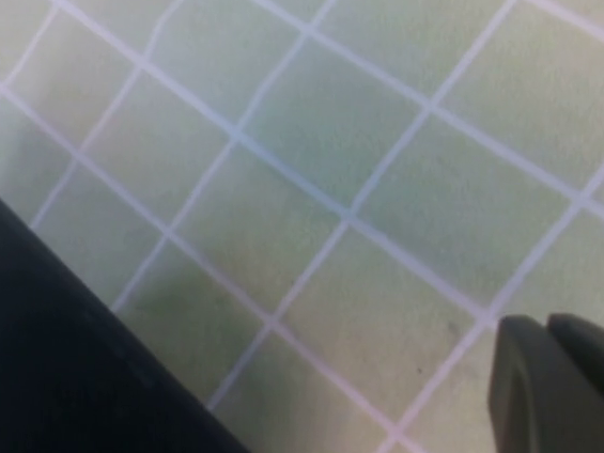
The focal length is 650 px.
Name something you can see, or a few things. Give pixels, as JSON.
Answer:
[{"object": "case", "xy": [55, 385]}]

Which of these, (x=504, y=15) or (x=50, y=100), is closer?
(x=504, y=15)

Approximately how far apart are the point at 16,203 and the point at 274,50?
12.8 cm

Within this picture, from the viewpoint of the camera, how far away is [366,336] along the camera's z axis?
21.0 centimetres

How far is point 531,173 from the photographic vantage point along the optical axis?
0.200 metres

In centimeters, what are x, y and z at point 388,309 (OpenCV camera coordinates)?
(2.8, 2.7, 20.9)

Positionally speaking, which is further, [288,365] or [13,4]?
[13,4]

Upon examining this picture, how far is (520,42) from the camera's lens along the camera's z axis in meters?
0.209

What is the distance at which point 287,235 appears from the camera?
0.227 metres

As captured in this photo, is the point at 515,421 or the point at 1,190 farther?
the point at 1,190

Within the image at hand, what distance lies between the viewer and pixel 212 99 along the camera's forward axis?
0.248 metres

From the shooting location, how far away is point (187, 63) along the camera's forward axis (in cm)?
25.5

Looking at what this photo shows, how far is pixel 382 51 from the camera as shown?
22.5cm

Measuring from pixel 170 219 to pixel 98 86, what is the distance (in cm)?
6.9

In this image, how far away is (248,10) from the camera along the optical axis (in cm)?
24.9

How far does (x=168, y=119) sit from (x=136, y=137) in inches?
0.62

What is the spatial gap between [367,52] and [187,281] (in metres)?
0.104

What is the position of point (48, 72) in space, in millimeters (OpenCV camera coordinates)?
(-108, -66, 281)
